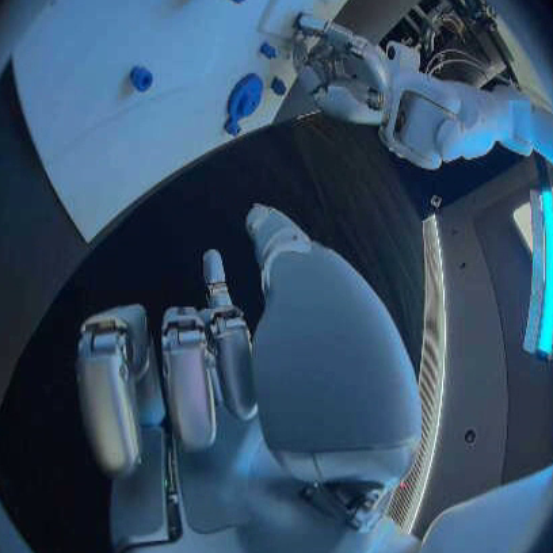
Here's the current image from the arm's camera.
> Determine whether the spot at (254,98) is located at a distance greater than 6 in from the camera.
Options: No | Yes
Yes
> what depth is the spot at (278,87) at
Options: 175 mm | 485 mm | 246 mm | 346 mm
246 mm
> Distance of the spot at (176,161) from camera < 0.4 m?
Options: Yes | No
Yes
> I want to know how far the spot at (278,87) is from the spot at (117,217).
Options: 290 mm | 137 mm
290 mm
